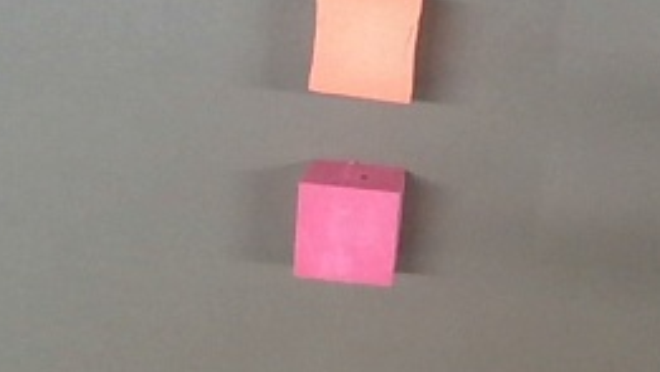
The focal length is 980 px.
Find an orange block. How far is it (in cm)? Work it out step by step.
Position in the image: (365, 41)
Edges: (315, 35), (418, 46)
Size in pixels = √((418 − 315)² + (46 − 35)²) = 104 px
True size ≈ 5.9 cm
Distance = focal length × true size ÷ size in pixels = 980 × 5.9 ÷ 104 = 55.6 cm
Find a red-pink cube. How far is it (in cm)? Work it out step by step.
Position in the image: (350, 229)
Edges: (343, 281), (354, 165)
Size in pixels = √((354 − 343)² + (281 − 165)²) = 117 px
True size ≈ 7.2 cm
Distance = focal length × true size ÷ size in pixels = 980 × 7.2 ÷ 117 = 60.3 cm
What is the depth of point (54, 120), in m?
0.628
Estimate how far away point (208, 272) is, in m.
0.651
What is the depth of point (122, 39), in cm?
61.6
